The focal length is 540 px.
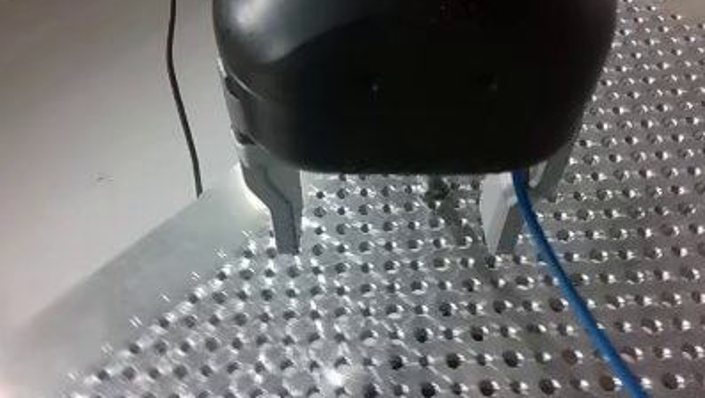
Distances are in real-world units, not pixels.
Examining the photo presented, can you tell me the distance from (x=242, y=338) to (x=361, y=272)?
7.4 centimetres

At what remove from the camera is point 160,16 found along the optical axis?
66.60 inches

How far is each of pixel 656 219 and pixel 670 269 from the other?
0.03 m

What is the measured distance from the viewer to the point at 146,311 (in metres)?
0.31

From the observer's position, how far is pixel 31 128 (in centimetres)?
140.5

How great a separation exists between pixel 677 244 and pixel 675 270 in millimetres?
18

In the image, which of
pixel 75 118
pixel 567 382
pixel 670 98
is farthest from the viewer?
pixel 75 118

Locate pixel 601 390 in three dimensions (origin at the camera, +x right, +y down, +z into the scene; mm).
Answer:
(117, 90, 251)

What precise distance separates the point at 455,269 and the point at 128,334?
0.608 feet

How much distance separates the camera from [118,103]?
1437 millimetres

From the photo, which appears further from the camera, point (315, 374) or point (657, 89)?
point (657, 89)

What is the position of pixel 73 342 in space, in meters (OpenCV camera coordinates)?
(-0.155, 0.080, 0.299)

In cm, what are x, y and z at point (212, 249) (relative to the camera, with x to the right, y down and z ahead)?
(-8.5, 3.1, 32.8)

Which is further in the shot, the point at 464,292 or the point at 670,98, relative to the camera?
the point at 670,98

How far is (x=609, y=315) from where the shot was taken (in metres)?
0.27

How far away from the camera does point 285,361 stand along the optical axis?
0.28 metres

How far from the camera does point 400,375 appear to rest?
26.6 centimetres

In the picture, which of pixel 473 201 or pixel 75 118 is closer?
pixel 473 201

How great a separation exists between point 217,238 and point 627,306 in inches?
9.19

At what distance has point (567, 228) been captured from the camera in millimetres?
309

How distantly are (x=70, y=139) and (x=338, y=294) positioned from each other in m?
1.29

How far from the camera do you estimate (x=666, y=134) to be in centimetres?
34.5

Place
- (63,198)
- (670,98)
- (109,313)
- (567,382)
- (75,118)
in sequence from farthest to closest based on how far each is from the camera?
(75,118)
(63,198)
(670,98)
(109,313)
(567,382)
